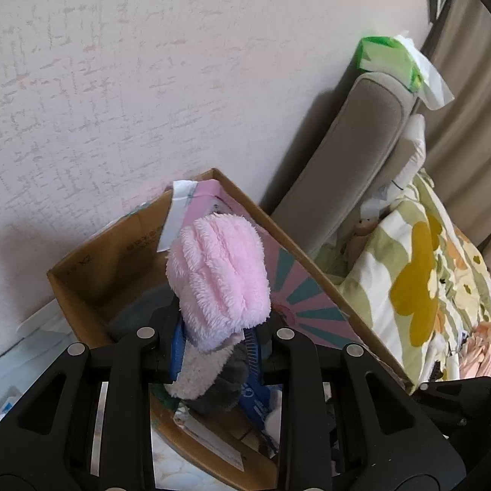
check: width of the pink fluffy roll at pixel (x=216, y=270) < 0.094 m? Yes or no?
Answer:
Yes.
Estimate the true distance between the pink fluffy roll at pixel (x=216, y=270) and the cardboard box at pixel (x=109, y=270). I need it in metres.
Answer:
~0.167 m.
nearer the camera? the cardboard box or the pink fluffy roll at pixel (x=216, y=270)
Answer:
The pink fluffy roll.
